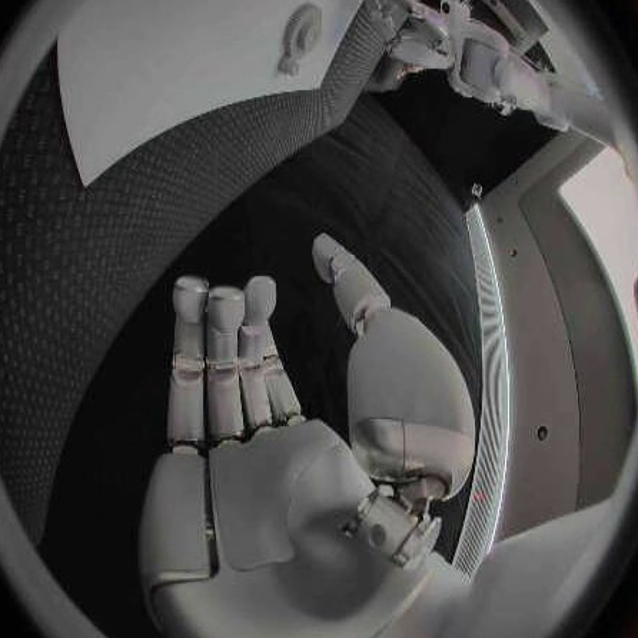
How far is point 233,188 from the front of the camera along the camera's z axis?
0.265 m

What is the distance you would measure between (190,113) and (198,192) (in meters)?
0.094

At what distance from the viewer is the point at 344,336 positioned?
0.676 meters

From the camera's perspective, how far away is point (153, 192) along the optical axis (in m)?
0.122

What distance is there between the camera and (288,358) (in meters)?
0.569

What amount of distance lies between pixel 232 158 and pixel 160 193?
11.6 centimetres

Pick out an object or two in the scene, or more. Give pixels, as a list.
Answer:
- disc (301, 33)

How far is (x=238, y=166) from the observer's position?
23.8 centimetres

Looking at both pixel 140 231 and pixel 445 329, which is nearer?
pixel 140 231

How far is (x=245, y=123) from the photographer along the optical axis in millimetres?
183

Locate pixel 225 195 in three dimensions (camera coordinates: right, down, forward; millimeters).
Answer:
(-145, -155, 255)

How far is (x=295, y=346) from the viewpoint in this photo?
1.940 ft

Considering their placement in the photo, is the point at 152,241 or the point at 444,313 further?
the point at 444,313

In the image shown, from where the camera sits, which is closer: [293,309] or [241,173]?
[241,173]

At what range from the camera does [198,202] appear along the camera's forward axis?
0.658 ft

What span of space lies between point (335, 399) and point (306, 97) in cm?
63.2

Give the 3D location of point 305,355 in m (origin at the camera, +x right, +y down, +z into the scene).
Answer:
(-0.042, 0.091, 0.599)

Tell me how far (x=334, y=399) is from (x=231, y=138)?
0.587m
